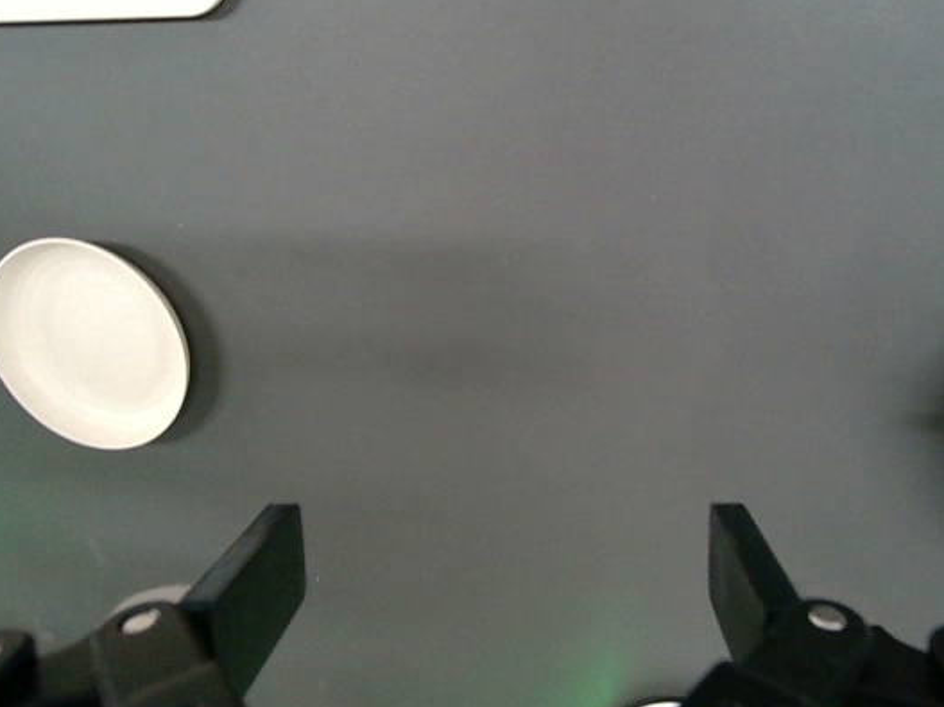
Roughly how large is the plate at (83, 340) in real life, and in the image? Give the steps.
Actual size ≈ 19.9 cm
Edges: (2, 259), (169, 426)
Size in the image = sqrt((169 - 2)^2 + (426 - 259)^2) = 236 px
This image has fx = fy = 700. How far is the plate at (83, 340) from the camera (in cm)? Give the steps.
Depth = focal length * actual size / size in the image = 700 * 19.9 / 236 = 59.0 cm
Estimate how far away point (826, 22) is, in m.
0.45
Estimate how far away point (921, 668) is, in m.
0.10
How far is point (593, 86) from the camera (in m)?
0.49
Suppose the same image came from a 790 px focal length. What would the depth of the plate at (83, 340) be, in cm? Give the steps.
Depth = focal length * actual size / size in the image = 790 * 19.9 / 236 = 66.6 cm
